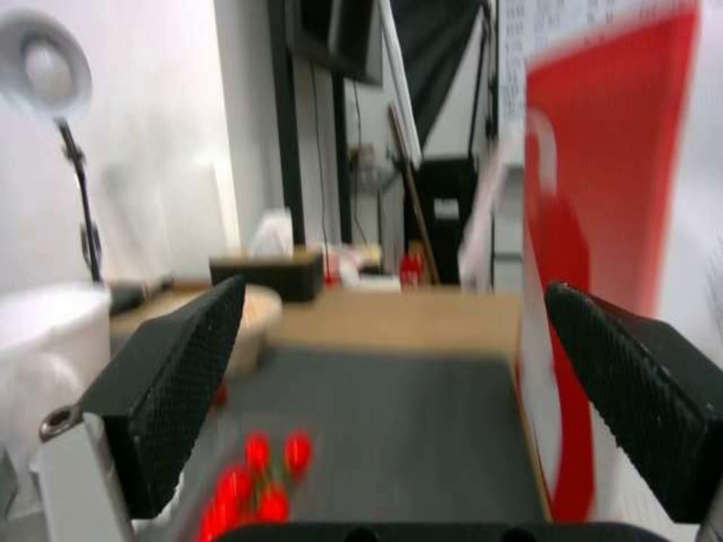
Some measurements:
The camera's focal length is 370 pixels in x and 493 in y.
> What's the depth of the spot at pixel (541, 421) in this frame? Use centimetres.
around 33 centimetres
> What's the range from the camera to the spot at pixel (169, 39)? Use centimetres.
around 81 centimetres
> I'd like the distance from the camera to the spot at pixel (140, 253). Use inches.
around 37 inches
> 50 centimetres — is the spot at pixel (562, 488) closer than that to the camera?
yes
